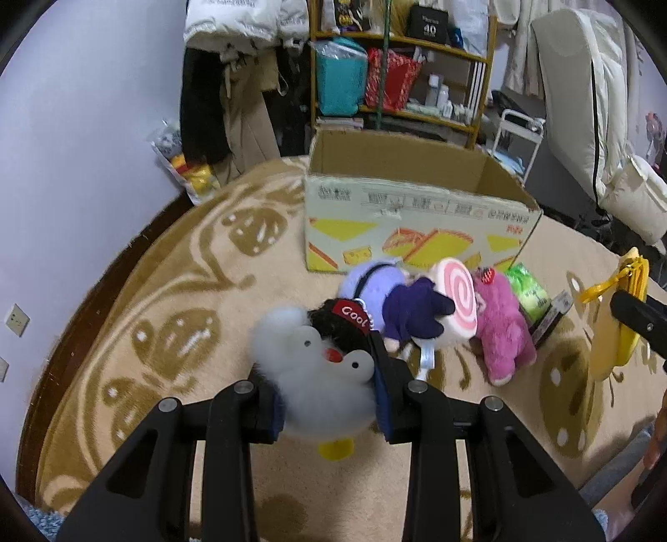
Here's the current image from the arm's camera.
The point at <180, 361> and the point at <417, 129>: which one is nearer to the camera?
The point at <180, 361>.
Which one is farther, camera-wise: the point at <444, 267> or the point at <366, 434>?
The point at <444, 267>.
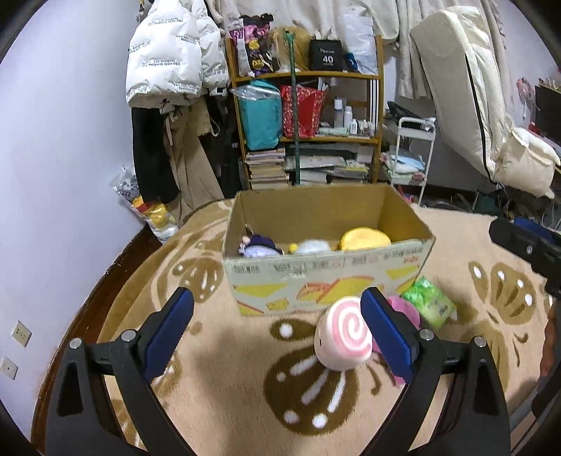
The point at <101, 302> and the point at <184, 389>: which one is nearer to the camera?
The point at <184, 389>.
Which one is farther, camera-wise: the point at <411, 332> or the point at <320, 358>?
The point at <320, 358>.
